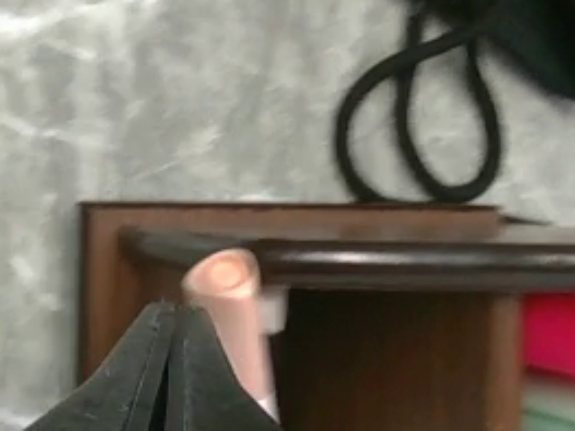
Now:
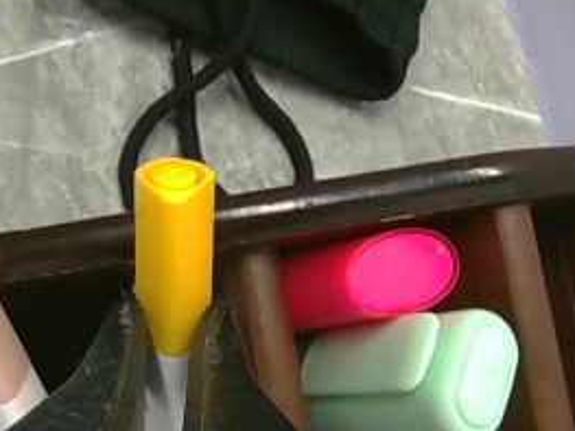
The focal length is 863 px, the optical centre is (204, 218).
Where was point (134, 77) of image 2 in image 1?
[372, 26]
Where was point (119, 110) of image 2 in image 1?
[351, 56]
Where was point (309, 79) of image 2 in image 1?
[525, 66]
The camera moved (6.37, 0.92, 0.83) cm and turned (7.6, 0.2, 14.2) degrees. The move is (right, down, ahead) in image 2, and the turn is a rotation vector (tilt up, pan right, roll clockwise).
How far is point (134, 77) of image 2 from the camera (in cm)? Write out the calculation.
Match in image 1: (372, 26)
Lens distortion: small
Corrected for the turn = (372, 26) rotated by (-7.6, -0.2, -14.2) degrees = (328, 108)
Disparity in x = 328 - 134 = 194 px
Pixels from centre = 328 - 204 = 124 px
Depth = (focal length * move right - pixels from centre * move ahead) / disparity = (863 * 6.37 - 124 * 0.83) / 194 = (5497.31 - 102.92) / 194 = 5394.39 / 194 = 27.8 cm
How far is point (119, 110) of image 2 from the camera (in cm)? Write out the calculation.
Match in image 1: (351, 56)
Lens distortion: small
Corrected for the turn = (351, 56) rotated by (-7.6, -0.2, -14.2) degrees = (316, 141)
Disparity in x = 316 - 119 = 197 px
Pixels from centre = 316 - 204 = 112 px
Depth = (focal length * move right - pixels from centre * move ahead) / disparity = (863 * 6.37 - 112 * 0.83) / 197 = (5497.31 - 92.96) / 197 = 5404.35 / 197 = 27.4 cm
